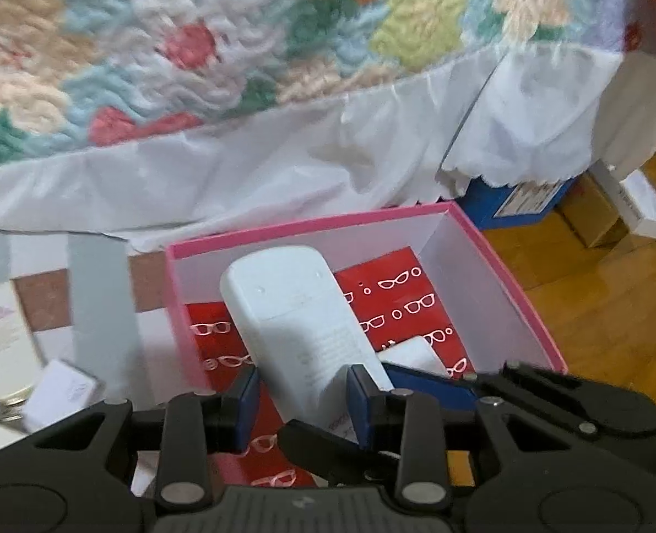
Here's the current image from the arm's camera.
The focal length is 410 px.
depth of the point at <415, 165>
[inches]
18.2 inches
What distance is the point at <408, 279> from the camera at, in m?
0.417 metres
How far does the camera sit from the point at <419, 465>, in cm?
6.8 centimetres
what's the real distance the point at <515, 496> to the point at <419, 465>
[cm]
1.9 centimetres
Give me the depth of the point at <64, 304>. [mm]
334 millimetres
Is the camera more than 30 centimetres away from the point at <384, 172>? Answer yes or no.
Yes
